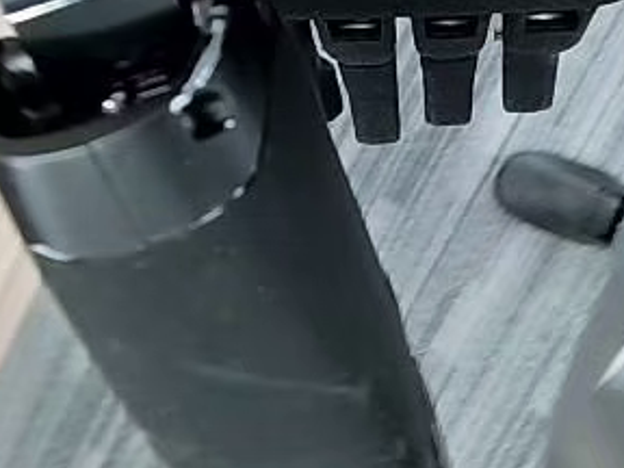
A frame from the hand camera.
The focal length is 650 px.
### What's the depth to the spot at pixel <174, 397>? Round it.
6 cm

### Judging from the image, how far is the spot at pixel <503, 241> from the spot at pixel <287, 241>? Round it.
49 cm

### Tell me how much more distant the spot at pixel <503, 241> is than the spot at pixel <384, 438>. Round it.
45 cm

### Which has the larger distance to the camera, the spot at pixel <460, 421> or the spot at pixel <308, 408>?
the spot at pixel <460, 421>

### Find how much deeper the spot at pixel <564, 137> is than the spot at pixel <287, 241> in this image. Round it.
44 cm

